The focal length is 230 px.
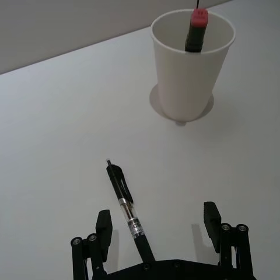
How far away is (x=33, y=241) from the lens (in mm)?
219

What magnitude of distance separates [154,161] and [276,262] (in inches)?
6.13

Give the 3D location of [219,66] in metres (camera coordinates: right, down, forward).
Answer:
(0.086, -0.079, 0.244)

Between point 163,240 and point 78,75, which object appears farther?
point 78,75

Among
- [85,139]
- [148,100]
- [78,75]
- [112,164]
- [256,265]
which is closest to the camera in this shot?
[256,265]

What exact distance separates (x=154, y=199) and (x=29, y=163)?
148 millimetres

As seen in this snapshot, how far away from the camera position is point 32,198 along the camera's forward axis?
0.796 feet

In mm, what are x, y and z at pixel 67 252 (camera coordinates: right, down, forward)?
(-67, 104, 215)

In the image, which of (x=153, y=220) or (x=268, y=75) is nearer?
(x=153, y=220)

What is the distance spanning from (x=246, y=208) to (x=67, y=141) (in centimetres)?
21.9

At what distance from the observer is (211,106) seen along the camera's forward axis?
1.060ft

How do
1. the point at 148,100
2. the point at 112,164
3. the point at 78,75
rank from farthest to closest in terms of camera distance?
the point at 78,75 > the point at 148,100 > the point at 112,164

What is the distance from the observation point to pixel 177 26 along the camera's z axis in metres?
0.268

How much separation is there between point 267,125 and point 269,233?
0.147 m

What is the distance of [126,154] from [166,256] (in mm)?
118

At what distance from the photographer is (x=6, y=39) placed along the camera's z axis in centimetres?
35.4

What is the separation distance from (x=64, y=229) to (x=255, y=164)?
0.740ft

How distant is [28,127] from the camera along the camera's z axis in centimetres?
30.0

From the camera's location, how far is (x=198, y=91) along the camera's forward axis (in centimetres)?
25.9

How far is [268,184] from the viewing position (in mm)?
258

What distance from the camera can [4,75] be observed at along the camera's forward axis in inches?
14.65

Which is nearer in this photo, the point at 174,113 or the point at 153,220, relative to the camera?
the point at 153,220

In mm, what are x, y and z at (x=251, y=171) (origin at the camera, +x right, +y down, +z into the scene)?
(131, 38, 266)
